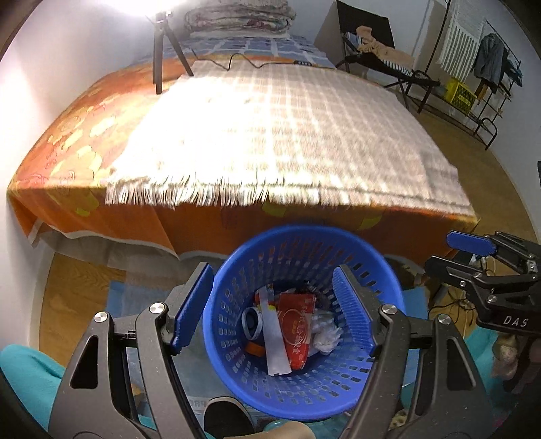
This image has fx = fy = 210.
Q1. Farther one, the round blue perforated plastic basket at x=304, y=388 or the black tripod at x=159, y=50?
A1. My answer is the black tripod.

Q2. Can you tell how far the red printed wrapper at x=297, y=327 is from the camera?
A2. I'd say 34.7 centimeters.

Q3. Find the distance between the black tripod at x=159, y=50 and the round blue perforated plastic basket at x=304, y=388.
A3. Best guess: 69.3 centimeters.

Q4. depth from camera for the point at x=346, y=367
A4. Close to 24.3 centimeters.

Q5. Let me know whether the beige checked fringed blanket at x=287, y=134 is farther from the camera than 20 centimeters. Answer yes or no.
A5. Yes

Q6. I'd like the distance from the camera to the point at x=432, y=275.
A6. 12.1 centimeters, roughly.

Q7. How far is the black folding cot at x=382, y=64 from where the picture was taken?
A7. The camera is 81.6 centimeters from the black folding cot at x=382, y=64.

